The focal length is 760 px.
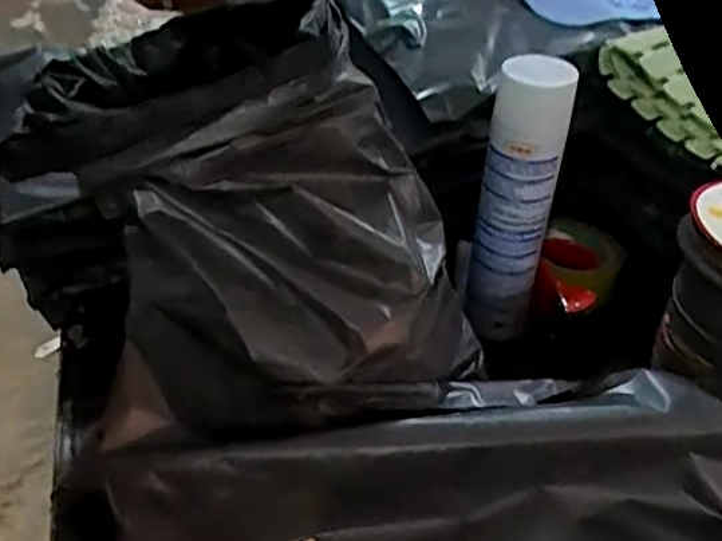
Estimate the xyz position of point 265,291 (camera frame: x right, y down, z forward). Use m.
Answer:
(-0.066, 0.014, 0.529)

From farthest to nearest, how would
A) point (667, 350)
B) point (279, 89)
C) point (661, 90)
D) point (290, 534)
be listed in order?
point (661, 90) → point (667, 350) → point (290, 534) → point (279, 89)

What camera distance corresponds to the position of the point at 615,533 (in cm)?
54.1

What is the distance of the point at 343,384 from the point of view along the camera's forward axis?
51.4 centimetres

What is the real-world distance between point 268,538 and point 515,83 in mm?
410

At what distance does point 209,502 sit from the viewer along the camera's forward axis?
501mm

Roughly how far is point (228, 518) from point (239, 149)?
0.25m

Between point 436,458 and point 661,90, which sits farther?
point 661,90

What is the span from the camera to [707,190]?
597mm

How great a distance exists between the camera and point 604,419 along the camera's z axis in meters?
0.53

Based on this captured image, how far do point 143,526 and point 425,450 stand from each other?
192mm

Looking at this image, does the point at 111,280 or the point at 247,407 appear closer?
the point at 247,407

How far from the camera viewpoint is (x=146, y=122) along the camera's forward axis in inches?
18.13

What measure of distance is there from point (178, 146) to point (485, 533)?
33.9cm

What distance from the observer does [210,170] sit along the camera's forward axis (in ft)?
1.58

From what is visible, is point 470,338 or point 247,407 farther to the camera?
point 470,338

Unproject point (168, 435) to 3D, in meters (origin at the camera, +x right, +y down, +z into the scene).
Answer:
(-0.129, 0.110, 0.506)

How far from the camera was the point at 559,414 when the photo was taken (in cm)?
52.8

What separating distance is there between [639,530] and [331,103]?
373mm

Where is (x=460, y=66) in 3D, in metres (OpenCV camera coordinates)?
(0.099, -0.204, 0.759)

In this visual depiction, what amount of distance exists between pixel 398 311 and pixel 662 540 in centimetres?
25.1

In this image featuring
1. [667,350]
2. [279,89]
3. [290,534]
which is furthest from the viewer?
[667,350]

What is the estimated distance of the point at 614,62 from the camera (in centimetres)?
77.1
